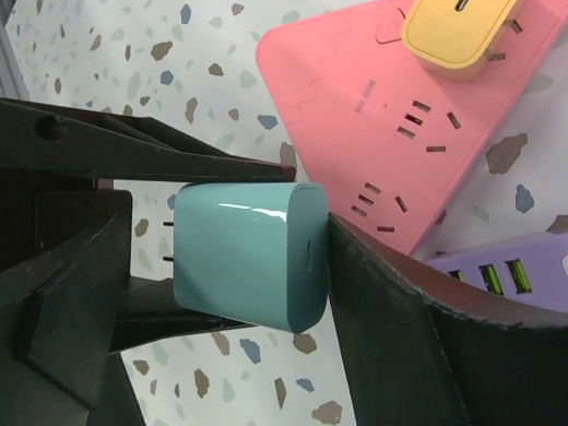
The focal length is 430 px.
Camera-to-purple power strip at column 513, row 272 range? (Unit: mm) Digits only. 162
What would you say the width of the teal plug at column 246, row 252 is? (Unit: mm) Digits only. 49
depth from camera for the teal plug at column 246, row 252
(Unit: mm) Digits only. 123
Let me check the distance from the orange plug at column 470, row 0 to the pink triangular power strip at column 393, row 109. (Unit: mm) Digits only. 58
